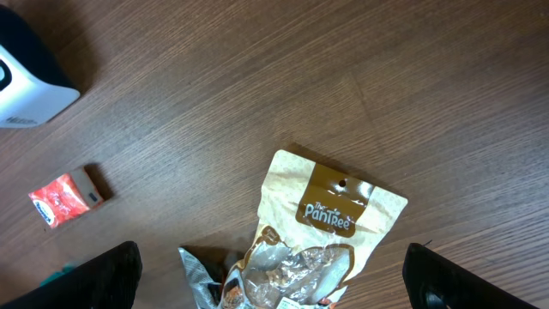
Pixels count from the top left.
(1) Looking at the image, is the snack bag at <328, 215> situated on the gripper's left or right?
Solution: right
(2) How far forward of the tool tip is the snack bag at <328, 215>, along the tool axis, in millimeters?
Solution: 168 mm
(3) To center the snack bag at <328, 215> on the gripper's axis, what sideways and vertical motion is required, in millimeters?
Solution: right by 59 mm / down by 109 mm
